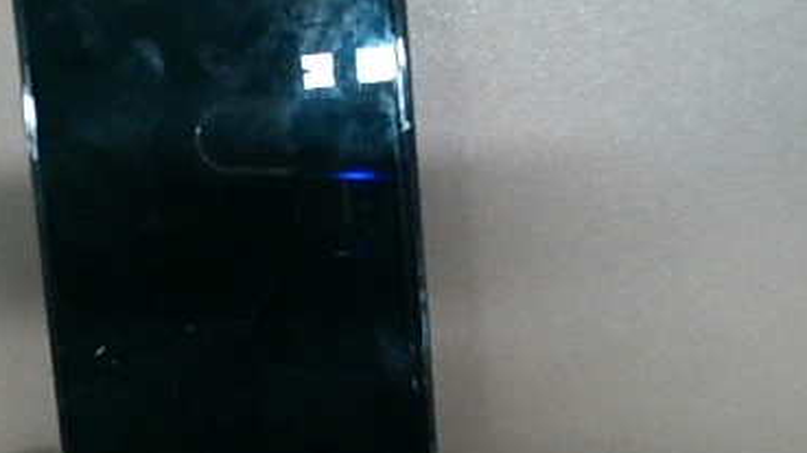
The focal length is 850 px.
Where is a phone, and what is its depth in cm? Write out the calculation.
Location: (213, 42)
Endpoints: (51, 327), (424, 299)
Span in the image = √((424 − 51)² + (327 − 299)²) = 374 px
Physical span ≈ 6.5 cm
Depth = focal length × physical span / span in the image = 850 × 6.5 / 374 = 14.8 cm
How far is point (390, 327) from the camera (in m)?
0.14
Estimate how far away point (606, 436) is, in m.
0.17
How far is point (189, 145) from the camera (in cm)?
14.0
